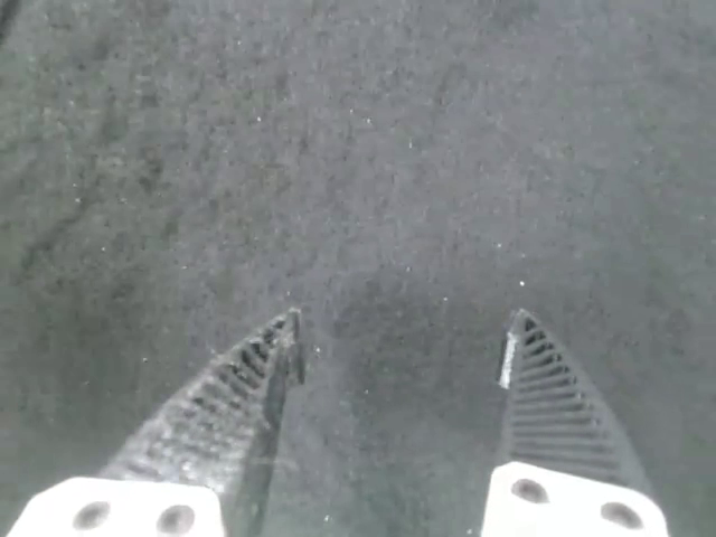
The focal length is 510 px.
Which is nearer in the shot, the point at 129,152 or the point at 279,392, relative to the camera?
the point at 279,392

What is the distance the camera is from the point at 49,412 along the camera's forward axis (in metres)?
0.147

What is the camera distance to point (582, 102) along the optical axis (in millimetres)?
143

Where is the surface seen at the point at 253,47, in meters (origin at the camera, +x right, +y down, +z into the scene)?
(-0.029, -0.063, 0.152)

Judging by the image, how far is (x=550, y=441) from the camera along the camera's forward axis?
8.7 cm

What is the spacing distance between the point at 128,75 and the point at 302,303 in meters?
0.087

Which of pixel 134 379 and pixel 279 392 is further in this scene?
pixel 134 379

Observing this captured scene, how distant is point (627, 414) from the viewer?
13.6 centimetres

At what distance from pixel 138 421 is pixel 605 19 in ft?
0.575

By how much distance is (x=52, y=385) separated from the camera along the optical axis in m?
0.148

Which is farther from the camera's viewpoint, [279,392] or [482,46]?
[482,46]

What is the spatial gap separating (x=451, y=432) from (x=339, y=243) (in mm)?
61

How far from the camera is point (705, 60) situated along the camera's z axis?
142mm

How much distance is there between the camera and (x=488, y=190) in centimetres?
14.3

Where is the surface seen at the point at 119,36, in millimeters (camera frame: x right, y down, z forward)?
(-71, -68, 155)

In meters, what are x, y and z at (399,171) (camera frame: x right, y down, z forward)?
(0.014, -0.026, 0.145)

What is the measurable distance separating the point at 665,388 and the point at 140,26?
0.597 ft

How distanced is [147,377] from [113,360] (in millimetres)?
11

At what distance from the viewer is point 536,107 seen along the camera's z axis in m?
0.144

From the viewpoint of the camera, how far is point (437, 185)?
5.68 inches

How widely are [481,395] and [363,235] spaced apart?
5.5cm
